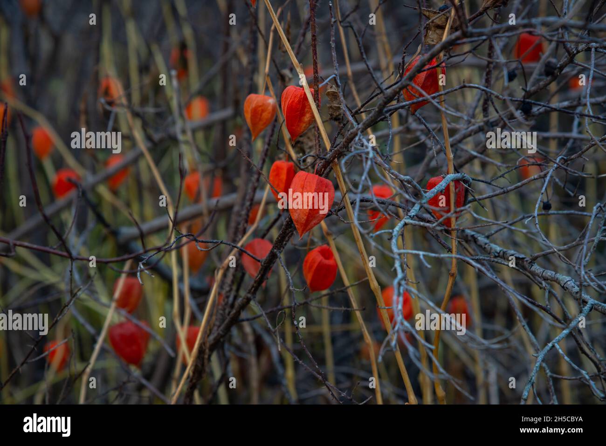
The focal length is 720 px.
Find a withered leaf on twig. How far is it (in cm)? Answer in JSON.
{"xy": [333, 103], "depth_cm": 60.5}
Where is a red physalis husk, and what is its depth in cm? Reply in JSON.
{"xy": [309, 201], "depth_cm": 55.8}
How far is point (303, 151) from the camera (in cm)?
71.5
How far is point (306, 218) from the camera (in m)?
0.563
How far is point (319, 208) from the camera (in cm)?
56.1
